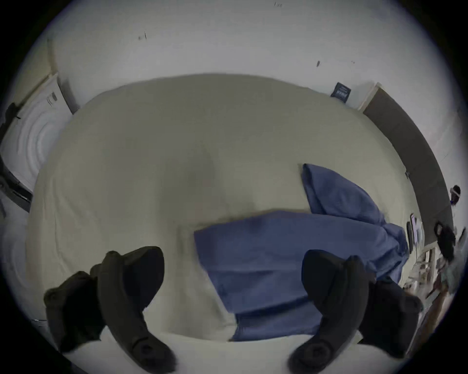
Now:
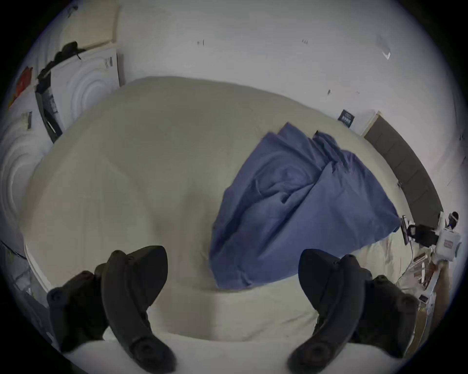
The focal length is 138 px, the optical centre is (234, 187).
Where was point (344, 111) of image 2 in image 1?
[338, 84]
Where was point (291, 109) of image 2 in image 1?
[272, 98]
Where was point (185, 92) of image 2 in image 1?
[122, 117]
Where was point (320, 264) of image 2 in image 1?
on the gripper
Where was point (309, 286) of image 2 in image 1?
on the gripper
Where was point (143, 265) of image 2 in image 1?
on the gripper
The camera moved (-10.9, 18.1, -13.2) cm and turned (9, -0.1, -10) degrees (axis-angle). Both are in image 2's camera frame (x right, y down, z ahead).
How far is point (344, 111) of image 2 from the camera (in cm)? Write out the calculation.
Same point in image 1: (338, 84)
Lens distortion: too large to triangulate
Estimated depth ≈ 82.8 cm
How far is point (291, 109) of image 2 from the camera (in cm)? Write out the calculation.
Same point in image 1: (272, 98)
Lens distortion: too large to triangulate
Estimated depth ≈ 61.3 cm
